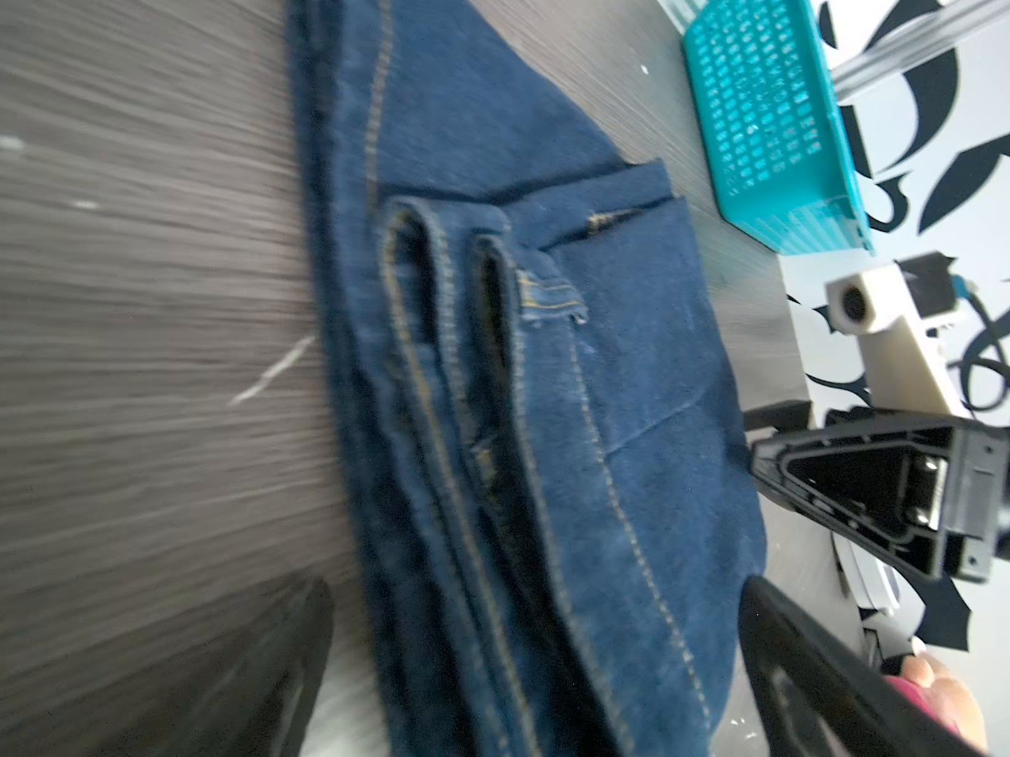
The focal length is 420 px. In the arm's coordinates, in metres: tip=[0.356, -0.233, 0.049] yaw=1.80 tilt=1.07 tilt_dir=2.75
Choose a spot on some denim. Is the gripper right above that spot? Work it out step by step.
Denim: at (560, 529)
Where the gripper would land: (479, 600)
Offset right in the image ~ 0.018 m
Offset up in the image ~ 0.014 m
Image right, in the arm's axes = (cos(yaw), sin(yaw)) = (cos(1.80), sin(1.80)) = (-0.227, 0.974)
Image up, in the arm's axes = (-sin(yaw), cos(yaw)) = (-0.974, -0.227)
Move = offset right * image right + offset up * image up = 0.018 * (-0.227, 0.974) + 0.014 * (-0.974, -0.227) = (-0.018, 0.014) m
Goal = tip + move = (0.356, -0.233) + (-0.018, 0.014) = (0.338, -0.219) m
Length of the move = sqrt((-0.018)**2 + 0.014**2) = 0.023 m
Lined up (within 0.02 m)? 0.023 >= 0.02, so no
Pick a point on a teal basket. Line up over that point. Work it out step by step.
Teal basket: at (774, 137)
Where the gripper would land: (479, 600)
Offset right in the image ~ 0.285 m
Offset up in the image ~ 0.308 m
Image right, in the arm's axes = (cos(yaw), sin(yaw)) = (cos(1.80), sin(1.80)) = (-0.227, 0.974)
Image up, in the arm's axes = (-sin(yaw), cos(yaw)) = (-0.974, -0.227)
Move = offset right * image right + offset up * image up = 0.285 * (-0.227, 0.974) + 0.308 * (-0.974, -0.227) = (-0.365, 0.208) m
Goal = tip + move = (0.356, -0.233) + (-0.365, 0.208) = (-0.009, -0.025) m
Length of the move = sqrt((-0.365)**2 + 0.208**2) = 0.420 m
Lined up to begin with (within 0.02 m)? 0.420 >= 0.02, so no
